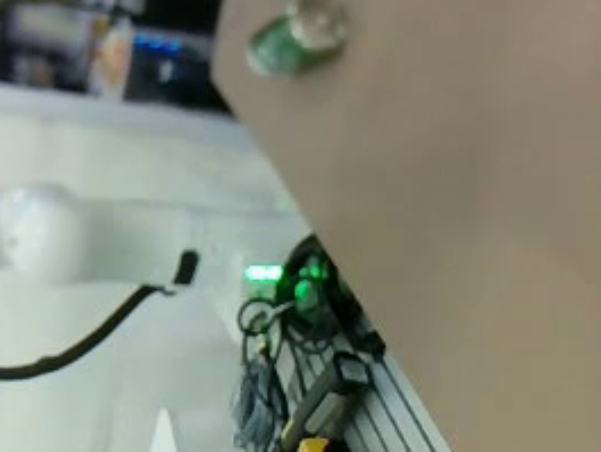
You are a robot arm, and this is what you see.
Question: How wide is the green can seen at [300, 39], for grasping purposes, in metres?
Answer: 0.056 metres

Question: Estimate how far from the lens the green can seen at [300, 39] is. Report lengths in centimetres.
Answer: 69.6 centimetres

